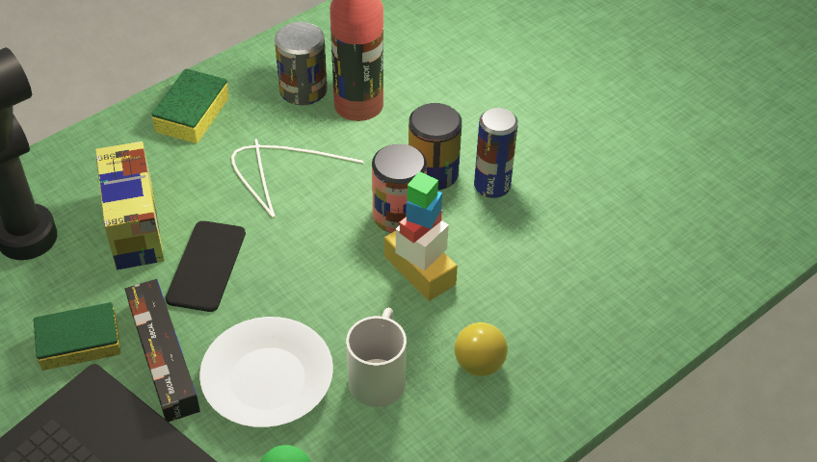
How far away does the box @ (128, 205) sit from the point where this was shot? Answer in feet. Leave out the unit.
5.0
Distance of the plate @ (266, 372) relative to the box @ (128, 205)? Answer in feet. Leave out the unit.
1.0
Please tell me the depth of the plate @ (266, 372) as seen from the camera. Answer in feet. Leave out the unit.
4.8
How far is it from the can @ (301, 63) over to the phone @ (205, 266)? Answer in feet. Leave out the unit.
1.2
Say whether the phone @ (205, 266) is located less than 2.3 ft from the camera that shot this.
nope
